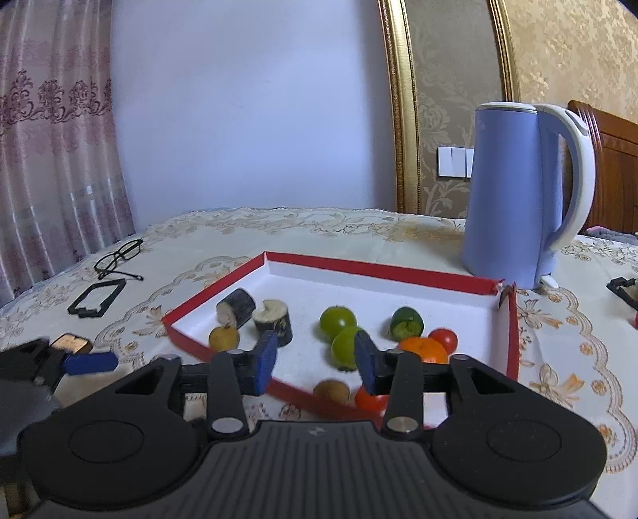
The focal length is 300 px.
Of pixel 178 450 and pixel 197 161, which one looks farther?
pixel 197 161

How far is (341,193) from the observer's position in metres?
1.010

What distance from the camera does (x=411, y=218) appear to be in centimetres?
61.1

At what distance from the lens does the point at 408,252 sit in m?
0.455

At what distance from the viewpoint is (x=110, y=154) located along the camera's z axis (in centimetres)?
111.0

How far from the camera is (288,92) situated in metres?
0.901

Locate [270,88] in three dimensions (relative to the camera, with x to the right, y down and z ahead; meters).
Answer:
(-0.157, -0.625, 0.907)

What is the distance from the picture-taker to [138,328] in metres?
0.320

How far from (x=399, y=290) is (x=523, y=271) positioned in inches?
6.63

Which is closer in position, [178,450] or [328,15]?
[178,450]

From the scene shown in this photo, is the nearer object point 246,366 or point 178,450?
point 178,450

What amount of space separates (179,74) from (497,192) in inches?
47.77

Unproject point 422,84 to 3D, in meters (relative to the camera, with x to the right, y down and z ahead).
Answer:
(0.313, -0.535, 0.719)

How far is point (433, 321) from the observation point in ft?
0.936

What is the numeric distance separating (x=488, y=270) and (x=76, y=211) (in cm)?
147.2

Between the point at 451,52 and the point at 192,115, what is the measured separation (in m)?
0.960

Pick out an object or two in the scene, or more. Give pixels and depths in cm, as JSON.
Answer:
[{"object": "kettle", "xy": [514, 191], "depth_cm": 28.7}, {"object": "red tray", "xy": [191, 345], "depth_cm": 25.6}]

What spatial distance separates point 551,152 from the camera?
0.247 meters
